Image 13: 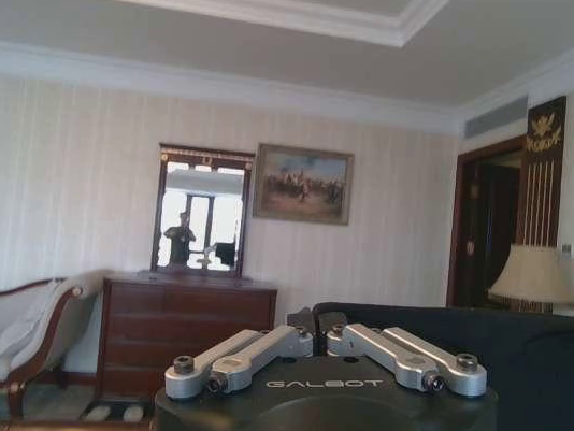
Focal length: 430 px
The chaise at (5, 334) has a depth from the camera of 8.6 feet.
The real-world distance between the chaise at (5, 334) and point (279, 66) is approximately 8.3 feet.
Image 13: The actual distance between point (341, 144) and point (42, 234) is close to 8.0 feet.
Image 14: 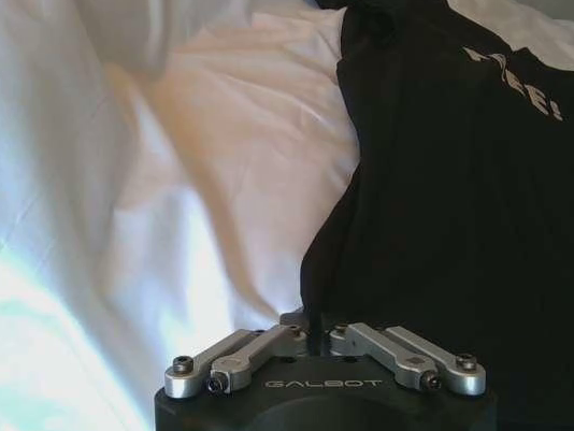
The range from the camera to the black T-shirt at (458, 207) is 1.0 feet.
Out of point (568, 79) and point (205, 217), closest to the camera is point (205, 217).
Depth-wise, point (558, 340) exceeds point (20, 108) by 0.3 feet.
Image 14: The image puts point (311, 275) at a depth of 0.8 feet.
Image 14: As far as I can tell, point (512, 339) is 0.9 feet from the camera.
